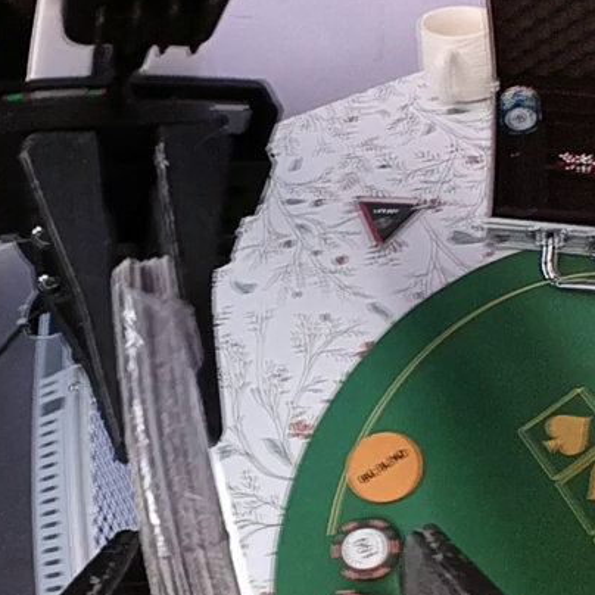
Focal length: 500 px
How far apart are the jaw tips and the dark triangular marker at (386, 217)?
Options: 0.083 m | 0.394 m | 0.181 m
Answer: 0.394 m
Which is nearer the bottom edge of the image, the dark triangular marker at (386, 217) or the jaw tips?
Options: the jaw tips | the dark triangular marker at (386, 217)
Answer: the jaw tips
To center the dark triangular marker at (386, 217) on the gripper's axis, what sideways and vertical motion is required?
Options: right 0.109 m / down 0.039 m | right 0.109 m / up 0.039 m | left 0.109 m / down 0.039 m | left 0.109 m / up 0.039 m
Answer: right 0.109 m / down 0.039 m
